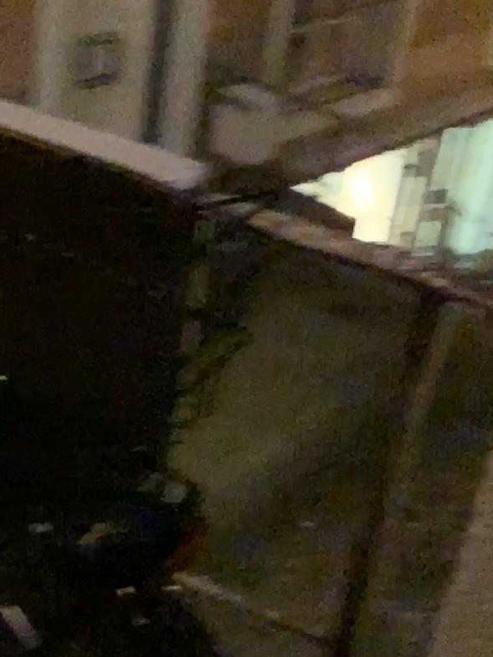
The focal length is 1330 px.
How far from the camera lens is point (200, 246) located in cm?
131

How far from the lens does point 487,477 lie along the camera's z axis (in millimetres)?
1006

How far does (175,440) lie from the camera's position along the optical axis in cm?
120

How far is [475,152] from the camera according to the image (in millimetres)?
890

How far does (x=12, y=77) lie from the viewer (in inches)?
55.3

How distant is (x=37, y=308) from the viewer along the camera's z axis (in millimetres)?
1484

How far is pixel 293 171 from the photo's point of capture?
4.03 feet
